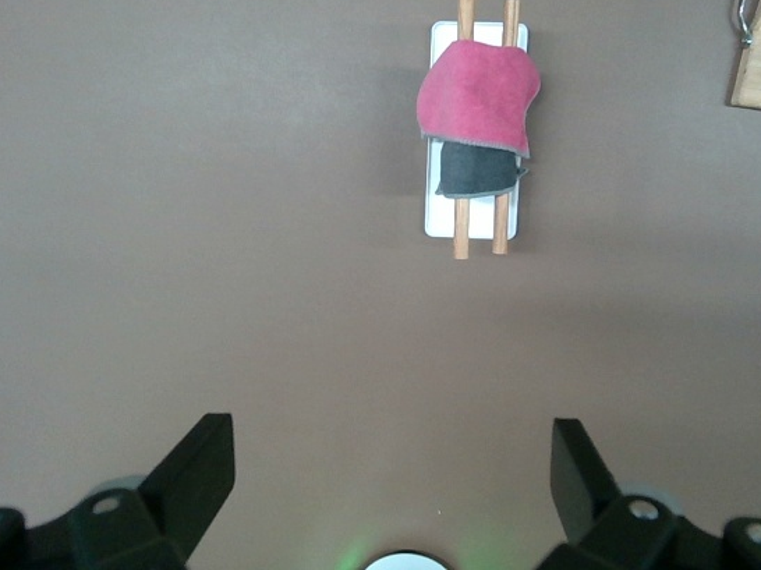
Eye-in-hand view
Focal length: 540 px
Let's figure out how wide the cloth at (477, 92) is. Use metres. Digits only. 0.111
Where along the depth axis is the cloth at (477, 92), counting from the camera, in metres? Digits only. 0.485
